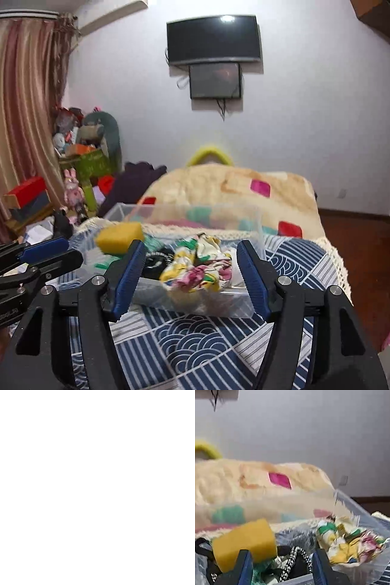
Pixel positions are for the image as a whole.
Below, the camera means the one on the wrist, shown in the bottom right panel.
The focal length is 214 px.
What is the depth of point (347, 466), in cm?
190.9
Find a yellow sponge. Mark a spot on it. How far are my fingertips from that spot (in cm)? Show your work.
Where the fingertips would meet: pixel (283, 557), depth: about 13.1 cm
Yellow sponge: pixel (245, 543), depth: about 20.4 cm
Forward = object depth - fingertip depth = 20.4 - 13.1 = 7.3 cm
Right of the fingertips: about -3.7 cm
Down from the fingertips: about 0.5 cm
Total distance = sqrt(forward^2 + right^2 + down^2) = sqrt(7.3^2 + (-3.7)^2 + 0.5^2) = 8.2 cm
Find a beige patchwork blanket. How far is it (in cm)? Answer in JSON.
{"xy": [242, 485], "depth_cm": 72.0}
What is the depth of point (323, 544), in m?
0.24
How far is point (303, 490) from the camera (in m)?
0.82
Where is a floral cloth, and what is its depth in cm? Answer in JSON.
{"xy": [349, 543], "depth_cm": 22.3}
